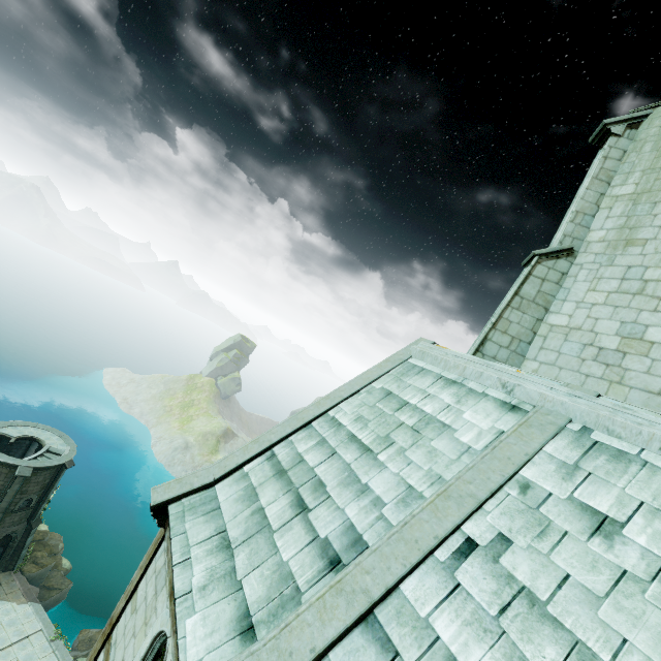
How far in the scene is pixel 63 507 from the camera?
48.8 metres

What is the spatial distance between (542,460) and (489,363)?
2.68m

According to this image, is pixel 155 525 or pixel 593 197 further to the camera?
pixel 155 525

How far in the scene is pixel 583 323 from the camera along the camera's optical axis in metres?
7.98

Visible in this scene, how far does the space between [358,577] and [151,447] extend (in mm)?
74167

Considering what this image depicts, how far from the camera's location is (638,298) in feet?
24.1

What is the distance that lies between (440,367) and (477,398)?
1.46 m

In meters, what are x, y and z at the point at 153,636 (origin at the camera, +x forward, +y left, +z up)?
(5.46, 2.93, -5.06)

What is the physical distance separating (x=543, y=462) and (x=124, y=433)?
82.9 m

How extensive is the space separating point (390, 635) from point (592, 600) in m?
2.20

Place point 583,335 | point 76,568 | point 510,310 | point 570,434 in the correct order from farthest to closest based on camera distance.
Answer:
point 76,568 > point 510,310 > point 583,335 > point 570,434

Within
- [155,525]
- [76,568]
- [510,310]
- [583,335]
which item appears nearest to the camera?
[583,335]

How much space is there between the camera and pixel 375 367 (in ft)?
29.6

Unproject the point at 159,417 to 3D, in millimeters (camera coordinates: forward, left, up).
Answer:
(75375, 38983, -19904)

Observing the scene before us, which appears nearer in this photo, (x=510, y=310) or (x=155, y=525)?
(x=510, y=310)

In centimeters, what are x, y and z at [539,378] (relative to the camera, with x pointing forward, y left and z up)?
(671, -425, -98)

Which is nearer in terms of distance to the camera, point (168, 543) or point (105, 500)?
point (168, 543)

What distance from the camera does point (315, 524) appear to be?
17.7 feet

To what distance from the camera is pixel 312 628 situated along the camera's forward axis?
4020 mm

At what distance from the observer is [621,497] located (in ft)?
14.0

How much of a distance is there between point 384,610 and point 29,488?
34.7 m

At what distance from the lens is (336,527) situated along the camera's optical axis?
17.2 ft

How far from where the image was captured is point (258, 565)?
5090mm
